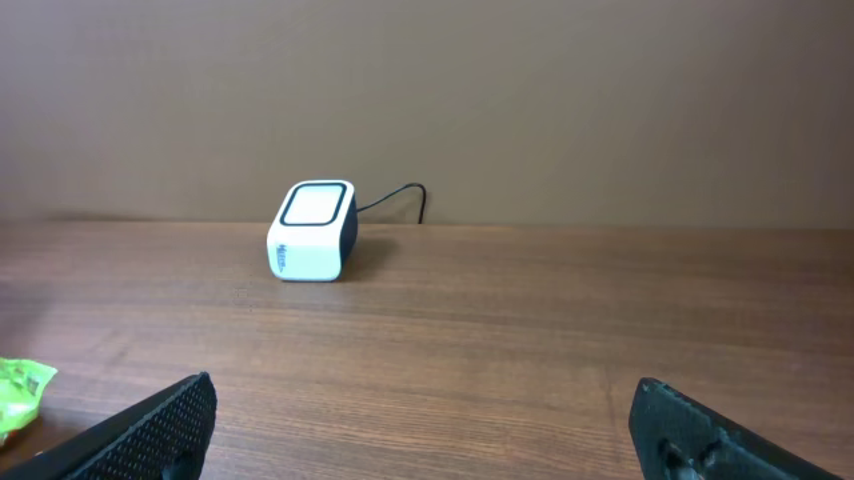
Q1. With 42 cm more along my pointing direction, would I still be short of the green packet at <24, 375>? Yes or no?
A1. no

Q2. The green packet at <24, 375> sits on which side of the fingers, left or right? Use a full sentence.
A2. To center on the green packet at <24, 375>, the arm must translate left.

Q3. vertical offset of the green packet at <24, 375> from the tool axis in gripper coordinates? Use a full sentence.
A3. The TCP, moving up or down in the end effector's frame to center on the green packet at <24, 375>, needs to go 15.3 cm down.

